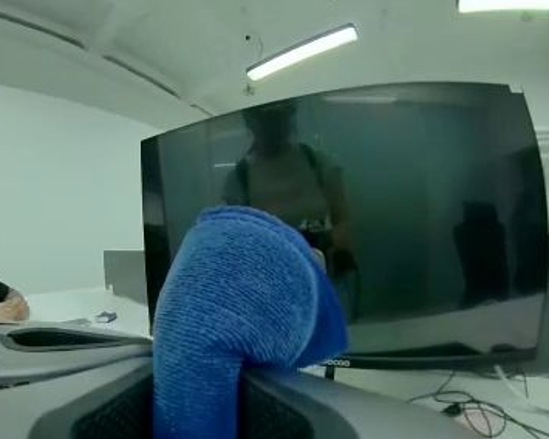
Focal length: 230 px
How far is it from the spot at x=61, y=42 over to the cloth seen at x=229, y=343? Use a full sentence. The distance separating the spot at x=61, y=42 and the cloth seen at x=229, y=343 is roughly 3.277 metres.
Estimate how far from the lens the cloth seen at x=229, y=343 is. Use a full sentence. In this image, the depth of the cloth seen at x=229, y=343 is roughly 0.074 metres.
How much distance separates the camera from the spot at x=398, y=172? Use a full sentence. The spot at x=398, y=172 is at a depth of 0.304 metres.
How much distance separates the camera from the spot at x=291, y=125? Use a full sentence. From the lens, the spot at x=291, y=125 is about 0.325 metres away.
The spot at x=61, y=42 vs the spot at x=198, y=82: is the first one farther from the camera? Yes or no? No.
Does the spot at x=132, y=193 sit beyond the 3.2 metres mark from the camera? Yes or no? No.
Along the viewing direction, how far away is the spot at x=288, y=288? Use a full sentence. The picture puts the spot at x=288, y=288 at a depth of 0.086 metres.
